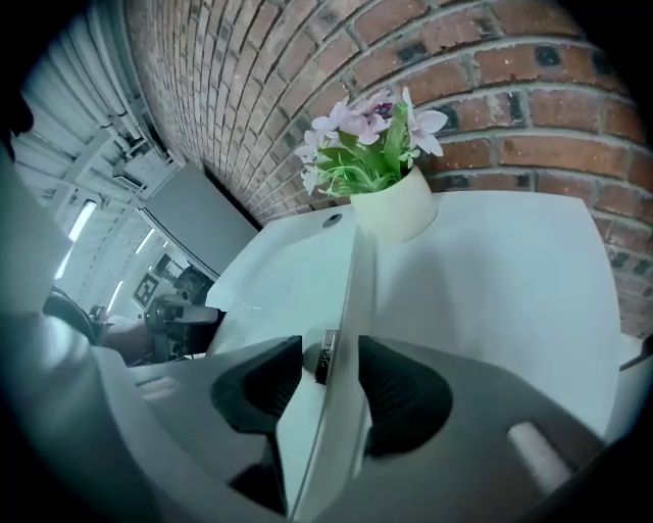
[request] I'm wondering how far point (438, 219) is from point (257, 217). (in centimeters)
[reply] Roughly 125.8 centimeters.
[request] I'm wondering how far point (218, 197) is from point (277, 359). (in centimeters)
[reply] Roughly 134.2 centimeters.
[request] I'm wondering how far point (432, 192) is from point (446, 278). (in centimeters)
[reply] Roughly 20.4 centimeters.
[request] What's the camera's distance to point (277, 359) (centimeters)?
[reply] Roughly 7.6 centimeters.
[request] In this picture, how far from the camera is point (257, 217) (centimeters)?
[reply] Roughly 117.8 centimeters.
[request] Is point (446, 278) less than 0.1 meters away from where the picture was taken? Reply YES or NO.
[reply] NO.
